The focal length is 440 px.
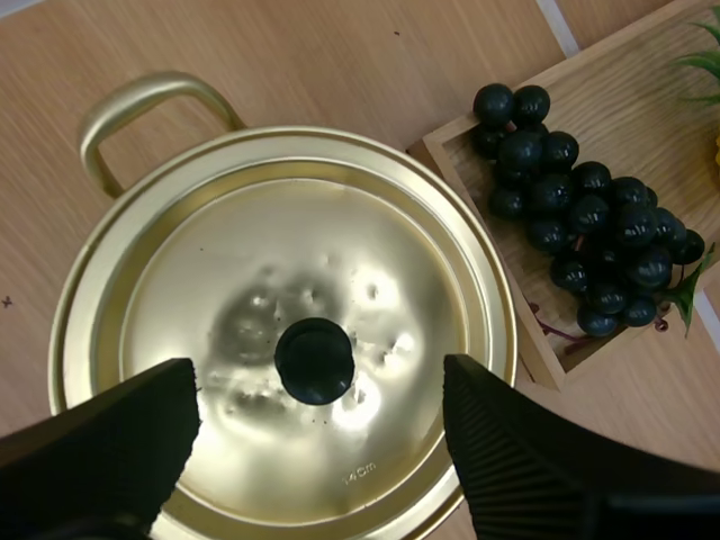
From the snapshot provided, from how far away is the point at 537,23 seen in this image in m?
0.269

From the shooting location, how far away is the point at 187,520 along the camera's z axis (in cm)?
15.6

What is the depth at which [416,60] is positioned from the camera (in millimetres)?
252

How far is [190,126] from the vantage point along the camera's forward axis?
0.225 metres

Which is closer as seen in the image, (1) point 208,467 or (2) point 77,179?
(1) point 208,467

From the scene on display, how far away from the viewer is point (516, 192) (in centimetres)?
22.5

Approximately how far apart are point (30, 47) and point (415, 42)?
19.6cm

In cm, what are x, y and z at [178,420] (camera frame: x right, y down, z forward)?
(-4.7, 3.7, 10.7)

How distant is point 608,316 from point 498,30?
180 millimetres

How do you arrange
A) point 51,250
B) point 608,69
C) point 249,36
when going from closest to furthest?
point 51,250 < point 249,36 < point 608,69

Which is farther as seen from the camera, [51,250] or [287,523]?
[51,250]

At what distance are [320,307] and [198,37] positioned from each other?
0.165m

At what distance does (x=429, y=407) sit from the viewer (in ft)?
0.573

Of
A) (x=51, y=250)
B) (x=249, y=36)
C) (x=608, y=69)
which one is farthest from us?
(x=608, y=69)

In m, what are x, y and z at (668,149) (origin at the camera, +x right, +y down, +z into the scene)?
(0.195, -0.078, 0.280)

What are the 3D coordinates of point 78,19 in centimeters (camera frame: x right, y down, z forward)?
(-14.2, -12.2, 21.3)

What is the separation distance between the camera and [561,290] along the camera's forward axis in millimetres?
261

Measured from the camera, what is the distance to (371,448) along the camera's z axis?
168 mm

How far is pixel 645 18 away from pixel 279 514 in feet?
1.072

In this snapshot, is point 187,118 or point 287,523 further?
point 187,118

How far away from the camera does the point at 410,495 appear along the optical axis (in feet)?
0.567

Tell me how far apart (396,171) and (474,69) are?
131mm

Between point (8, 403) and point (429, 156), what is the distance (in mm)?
238
